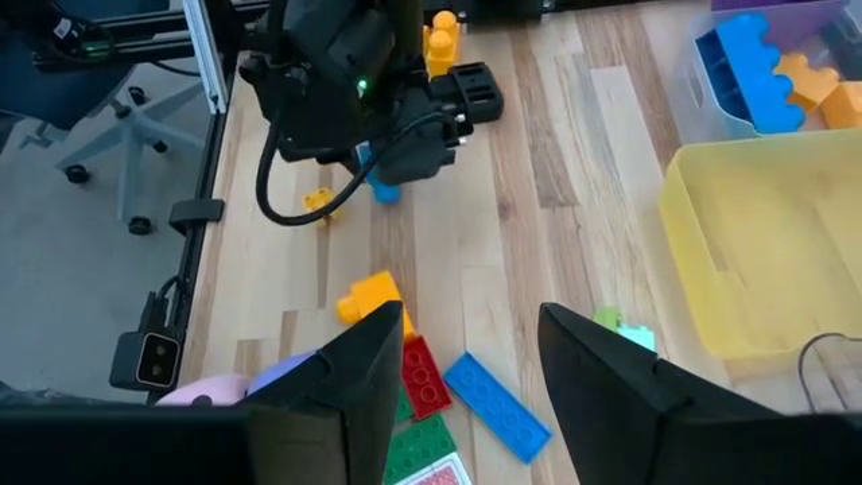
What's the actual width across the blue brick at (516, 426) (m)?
approx. 0.031 metres
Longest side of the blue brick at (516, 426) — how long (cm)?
approx. 9.5 centimetres
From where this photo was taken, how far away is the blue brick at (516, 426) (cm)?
approx. 35.6 centimetres
